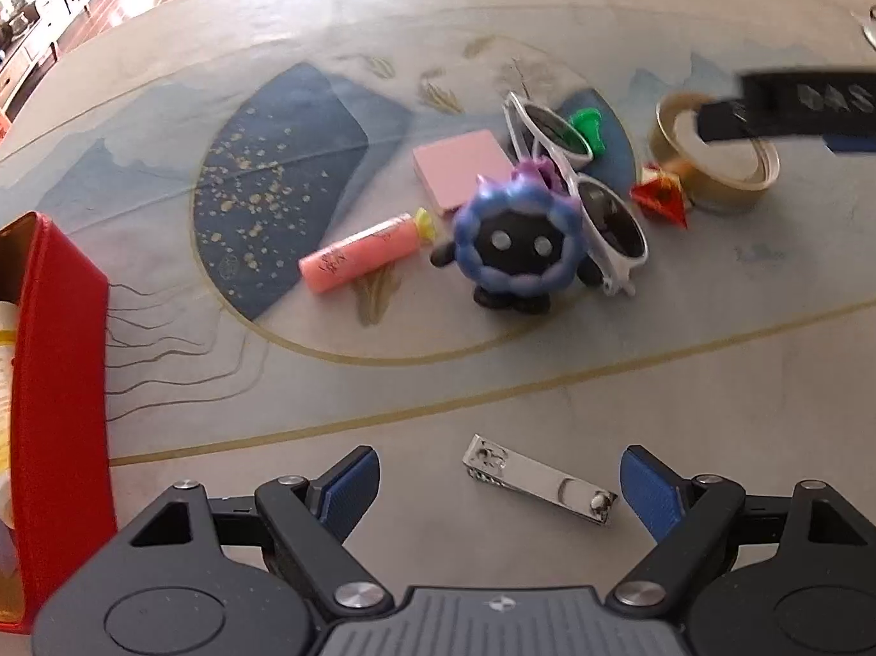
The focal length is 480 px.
Query: What depth would a depth sensor at the camera report for the pink tube? No need to be exact. Answer in a sentence.
Result: I'd say 20 cm.
Query: Estimate, in the real 3D scene, the distance from the pink tube near (401, 235) to the tape roll near (717, 191). No need to be exact. Answer in a sentence.
Result: My estimate is 16 cm.
Query: Measure the pink tube for me, longest side. No need to be exact. Answer in a sentence.
Result: I make the pink tube about 6 cm.
